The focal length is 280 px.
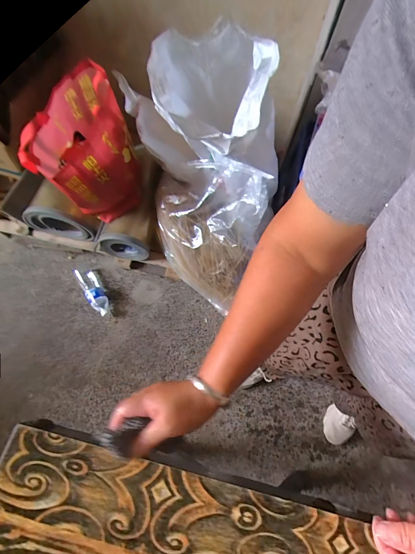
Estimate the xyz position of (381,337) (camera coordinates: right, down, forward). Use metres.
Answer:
(0.121, 0.042, 0.195)

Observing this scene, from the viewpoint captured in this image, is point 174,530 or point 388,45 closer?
point 388,45

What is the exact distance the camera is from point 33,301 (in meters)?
1.13

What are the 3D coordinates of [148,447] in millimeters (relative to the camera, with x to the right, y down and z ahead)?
(-64, 183, 302)

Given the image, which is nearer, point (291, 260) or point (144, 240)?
point (291, 260)

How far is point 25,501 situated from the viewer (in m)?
0.29

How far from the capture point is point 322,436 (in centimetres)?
98.0

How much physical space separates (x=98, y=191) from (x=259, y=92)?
522 mm

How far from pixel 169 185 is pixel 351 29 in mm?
648

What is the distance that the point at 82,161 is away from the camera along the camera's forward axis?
2.390 feet

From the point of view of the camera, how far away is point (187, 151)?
96.8 centimetres

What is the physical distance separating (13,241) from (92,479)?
1.20 meters

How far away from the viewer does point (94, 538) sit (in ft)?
0.91

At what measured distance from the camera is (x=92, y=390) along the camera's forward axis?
1007 millimetres

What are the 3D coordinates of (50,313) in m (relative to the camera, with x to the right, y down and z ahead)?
(-0.628, 0.145, 1.126)

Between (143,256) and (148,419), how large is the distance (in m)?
0.80

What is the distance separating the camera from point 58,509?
0.29 m

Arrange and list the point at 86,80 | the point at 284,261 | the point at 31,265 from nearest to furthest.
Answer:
the point at 284,261 < the point at 86,80 < the point at 31,265

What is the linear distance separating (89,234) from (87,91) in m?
0.46

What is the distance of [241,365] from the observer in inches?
12.03

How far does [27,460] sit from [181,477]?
16.6cm

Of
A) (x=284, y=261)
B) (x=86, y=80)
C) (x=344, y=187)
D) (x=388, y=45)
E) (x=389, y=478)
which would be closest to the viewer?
(x=388, y=45)
